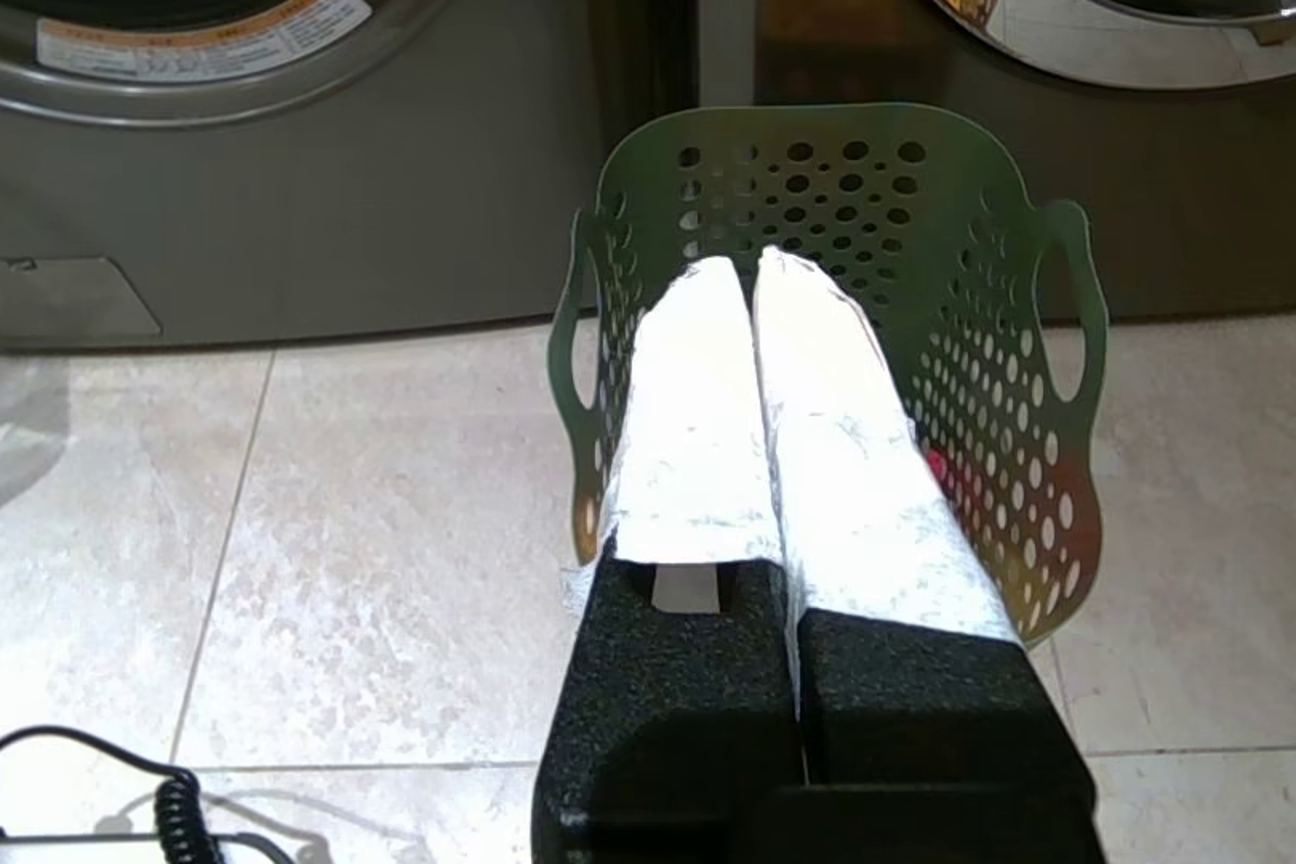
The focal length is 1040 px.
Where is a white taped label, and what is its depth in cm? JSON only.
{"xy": [244, 48], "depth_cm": 77.3}
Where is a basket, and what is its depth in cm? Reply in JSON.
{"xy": [876, 184], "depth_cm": 78.8}
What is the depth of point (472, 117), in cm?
81.4
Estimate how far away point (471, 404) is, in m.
0.973
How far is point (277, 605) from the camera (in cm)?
86.0
